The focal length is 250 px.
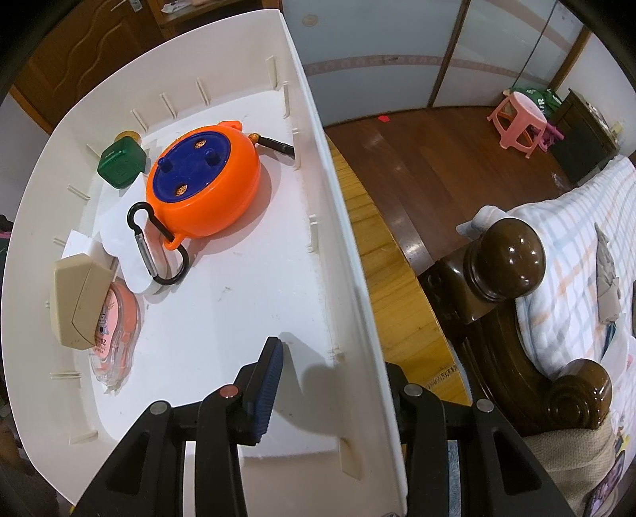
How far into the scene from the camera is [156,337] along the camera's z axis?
133 millimetres

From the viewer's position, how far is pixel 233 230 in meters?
0.146

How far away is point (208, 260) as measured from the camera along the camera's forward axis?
0.468 ft

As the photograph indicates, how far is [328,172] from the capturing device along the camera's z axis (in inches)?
2.10

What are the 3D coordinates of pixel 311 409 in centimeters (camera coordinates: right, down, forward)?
(-0.6, 7.0, 12.1)

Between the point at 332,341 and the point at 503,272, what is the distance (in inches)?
10.72

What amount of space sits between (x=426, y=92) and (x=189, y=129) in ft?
4.168

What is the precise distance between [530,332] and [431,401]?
37.9 centimetres

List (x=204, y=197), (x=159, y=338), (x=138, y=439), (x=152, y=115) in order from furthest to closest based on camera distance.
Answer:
(x=152, y=115) > (x=159, y=338) > (x=204, y=197) > (x=138, y=439)

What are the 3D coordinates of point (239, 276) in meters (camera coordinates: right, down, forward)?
(-0.048, -0.003, 0.139)

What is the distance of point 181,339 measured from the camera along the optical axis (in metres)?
0.133

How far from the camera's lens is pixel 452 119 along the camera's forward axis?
100.5 cm

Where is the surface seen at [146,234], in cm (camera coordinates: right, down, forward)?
(-9.9, -2.6, 11.2)

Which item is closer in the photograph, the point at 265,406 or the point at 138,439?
the point at 138,439

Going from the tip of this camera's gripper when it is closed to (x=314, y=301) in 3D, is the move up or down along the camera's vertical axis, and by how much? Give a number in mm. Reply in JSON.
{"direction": "up", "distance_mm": 25}

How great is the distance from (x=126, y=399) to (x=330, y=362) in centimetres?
15.6

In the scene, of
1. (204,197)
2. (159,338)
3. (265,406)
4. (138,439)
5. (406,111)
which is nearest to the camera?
(138,439)

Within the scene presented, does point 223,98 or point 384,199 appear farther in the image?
point 384,199

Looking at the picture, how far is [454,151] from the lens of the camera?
948 millimetres

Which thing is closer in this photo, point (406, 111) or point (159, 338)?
point (159, 338)

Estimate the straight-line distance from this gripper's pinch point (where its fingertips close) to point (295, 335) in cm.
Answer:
1.7

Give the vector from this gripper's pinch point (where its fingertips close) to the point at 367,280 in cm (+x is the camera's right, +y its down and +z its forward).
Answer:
(2.5, -3.7, 1.0)

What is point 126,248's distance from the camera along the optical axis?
0.124m

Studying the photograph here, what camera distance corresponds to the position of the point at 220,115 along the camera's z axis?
17.3 cm

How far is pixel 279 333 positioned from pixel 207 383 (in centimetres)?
5.6

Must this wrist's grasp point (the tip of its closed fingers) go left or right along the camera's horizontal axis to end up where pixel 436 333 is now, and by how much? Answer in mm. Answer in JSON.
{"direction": "right", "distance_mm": 67}
